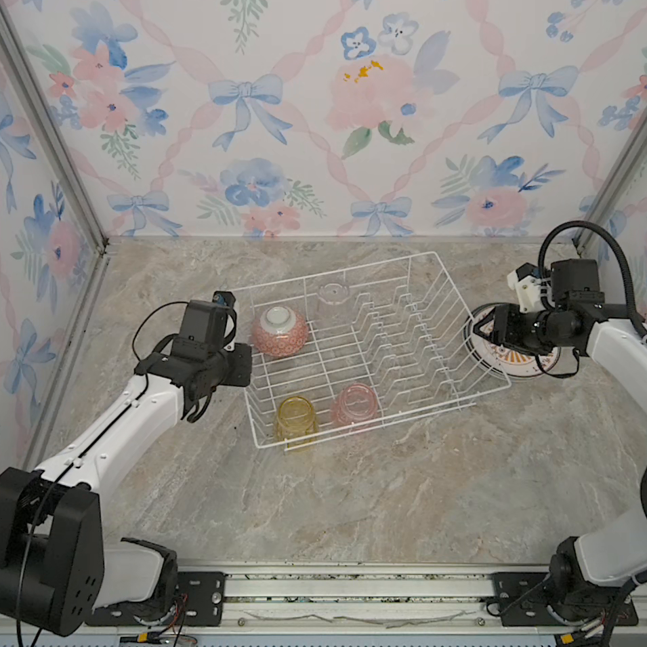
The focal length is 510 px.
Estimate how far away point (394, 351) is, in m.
1.033
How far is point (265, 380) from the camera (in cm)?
96.9
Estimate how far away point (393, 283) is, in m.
1.148
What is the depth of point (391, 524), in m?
0.826
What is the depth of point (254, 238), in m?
1.256
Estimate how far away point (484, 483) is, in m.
0.869
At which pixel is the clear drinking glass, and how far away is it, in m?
(339, 302), 0.974 m
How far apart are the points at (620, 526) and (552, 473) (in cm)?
30.7
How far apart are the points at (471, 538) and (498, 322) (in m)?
0.351
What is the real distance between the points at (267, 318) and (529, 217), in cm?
69.7
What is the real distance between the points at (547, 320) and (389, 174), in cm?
51.0
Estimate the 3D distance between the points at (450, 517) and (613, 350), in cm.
40.0
